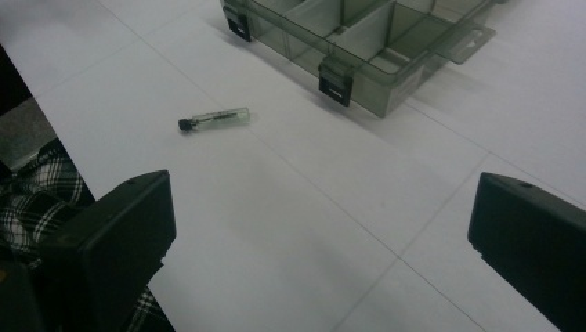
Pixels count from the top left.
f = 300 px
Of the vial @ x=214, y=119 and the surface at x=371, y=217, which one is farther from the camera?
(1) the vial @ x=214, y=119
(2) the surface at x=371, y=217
(1)
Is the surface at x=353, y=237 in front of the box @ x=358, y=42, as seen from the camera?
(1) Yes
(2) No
(1)
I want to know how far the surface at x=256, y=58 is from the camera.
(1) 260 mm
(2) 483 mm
(1)
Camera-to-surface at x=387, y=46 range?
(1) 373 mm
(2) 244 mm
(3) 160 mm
(2)
